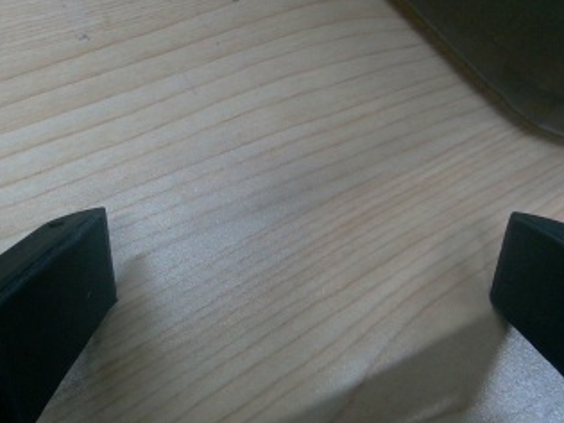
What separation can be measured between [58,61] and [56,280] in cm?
9.3

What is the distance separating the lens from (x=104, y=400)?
3.32 inches

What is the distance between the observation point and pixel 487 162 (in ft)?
0.385

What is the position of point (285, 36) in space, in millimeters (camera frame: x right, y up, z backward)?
(1, 60, -133)

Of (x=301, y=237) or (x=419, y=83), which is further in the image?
(x=419, y=83)

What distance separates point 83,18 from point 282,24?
70 millimetres

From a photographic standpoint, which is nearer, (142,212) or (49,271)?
(49,271)

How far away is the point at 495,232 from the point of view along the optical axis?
10.8 cm

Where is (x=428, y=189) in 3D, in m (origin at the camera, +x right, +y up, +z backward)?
(0.042, 0.006, -0.112)

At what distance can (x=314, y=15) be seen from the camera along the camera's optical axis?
0.452 feet

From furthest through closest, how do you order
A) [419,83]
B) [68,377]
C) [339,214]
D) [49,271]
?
1. [419,83]
2. [339,214]
3. [68,377]
4. [49,271]

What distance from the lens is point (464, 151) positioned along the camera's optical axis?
118mm

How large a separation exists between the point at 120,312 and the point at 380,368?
63 mm

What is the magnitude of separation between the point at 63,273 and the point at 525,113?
0.443 feet

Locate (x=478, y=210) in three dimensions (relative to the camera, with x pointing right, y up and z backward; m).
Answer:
(0.055, 0.000, -0.111)

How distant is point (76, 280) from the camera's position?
0.071 metres

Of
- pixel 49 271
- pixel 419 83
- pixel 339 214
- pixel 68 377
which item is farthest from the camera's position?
pixel 419 83

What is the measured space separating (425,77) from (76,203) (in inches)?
4.49

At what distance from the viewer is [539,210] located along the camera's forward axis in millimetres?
112

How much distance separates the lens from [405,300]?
0.323ft

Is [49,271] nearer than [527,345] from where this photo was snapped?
Yes

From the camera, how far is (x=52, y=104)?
0.117 meters

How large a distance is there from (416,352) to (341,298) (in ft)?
0.070
